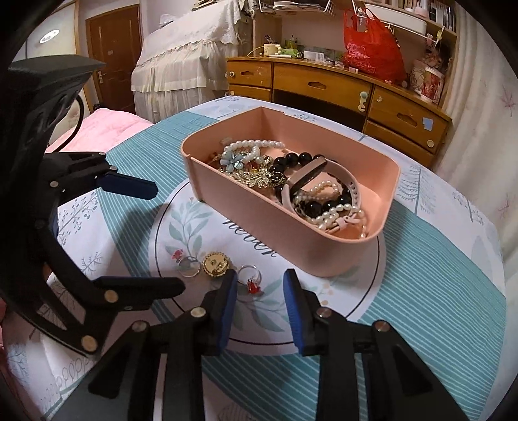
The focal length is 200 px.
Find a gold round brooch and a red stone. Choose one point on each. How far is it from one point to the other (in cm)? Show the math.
Gold round brooch: at (215, 264), depth ≈ 13.4 cm
Red stone: at (253, 288), depth ≈ 12.4 cm
Gap across the image ≈ 3.0 cm
Depth gap = 13.4 - 12.4 = 1.0 cm
Straight-line distance = sqrt(gap across the image^2 + depth gap^2) = sqrt(3.0^2 + 1.0^2) = 3.2 cm
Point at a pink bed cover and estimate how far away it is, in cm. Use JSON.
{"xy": [107, 126], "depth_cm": 72.8}
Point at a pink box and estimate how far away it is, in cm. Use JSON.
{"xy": [259, 210], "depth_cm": 12.3}
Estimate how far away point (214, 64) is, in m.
0.921
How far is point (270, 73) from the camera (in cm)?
78.9
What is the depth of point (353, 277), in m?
0.129
